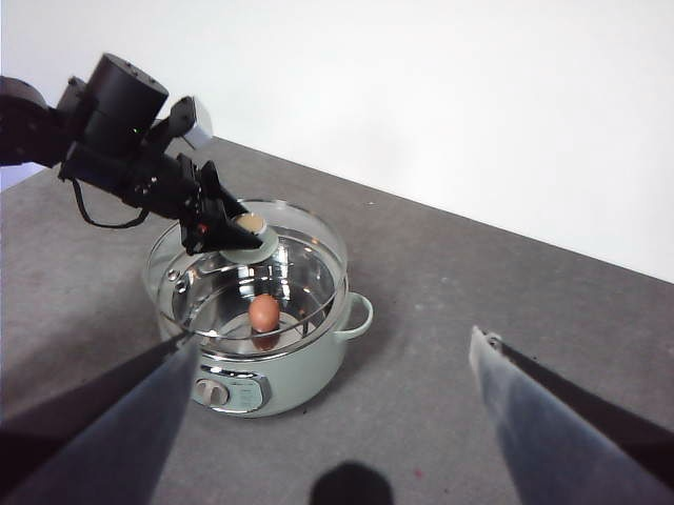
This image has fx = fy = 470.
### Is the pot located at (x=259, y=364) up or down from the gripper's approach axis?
down

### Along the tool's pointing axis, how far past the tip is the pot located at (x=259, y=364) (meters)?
0.324

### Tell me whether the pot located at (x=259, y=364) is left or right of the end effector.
left

